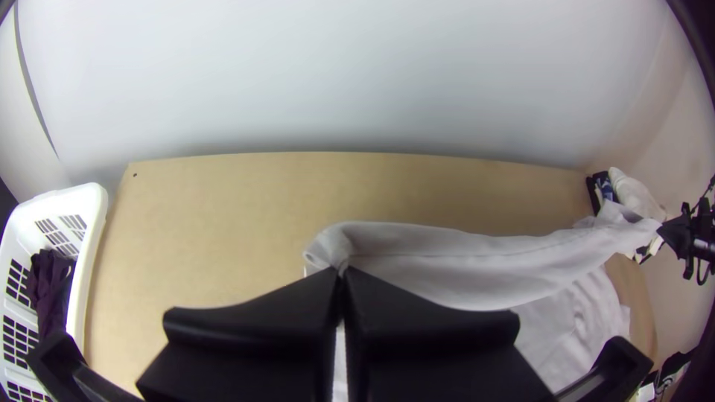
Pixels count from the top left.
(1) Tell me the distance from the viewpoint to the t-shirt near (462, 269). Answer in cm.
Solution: 22.3 centimetres
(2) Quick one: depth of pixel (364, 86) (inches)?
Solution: 15.1 inches
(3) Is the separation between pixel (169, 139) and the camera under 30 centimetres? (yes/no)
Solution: no
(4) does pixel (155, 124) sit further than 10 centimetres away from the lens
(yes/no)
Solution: yes
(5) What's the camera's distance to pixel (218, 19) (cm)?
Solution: 25.5 centimetres
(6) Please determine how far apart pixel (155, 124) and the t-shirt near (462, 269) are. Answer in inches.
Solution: 20.4 inches
